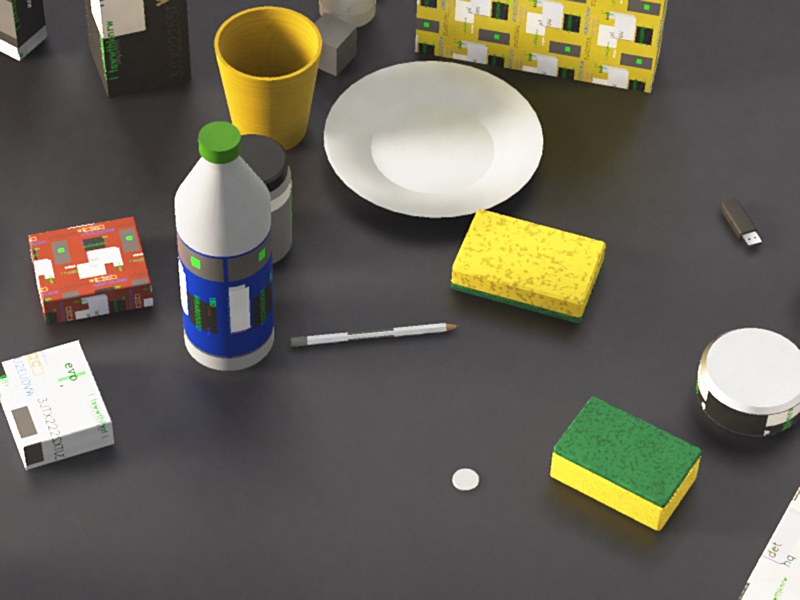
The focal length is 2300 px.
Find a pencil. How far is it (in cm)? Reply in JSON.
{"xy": [371, 334], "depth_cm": 179.3}
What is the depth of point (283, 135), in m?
1.911
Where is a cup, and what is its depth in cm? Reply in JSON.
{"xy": [269, 55], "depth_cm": 193.1}
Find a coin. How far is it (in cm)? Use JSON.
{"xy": [465, 480], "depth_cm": 170.9}
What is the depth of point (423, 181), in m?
1.905
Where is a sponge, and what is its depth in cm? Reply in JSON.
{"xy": [625, 463], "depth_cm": 168.2}
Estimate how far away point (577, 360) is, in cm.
179.0
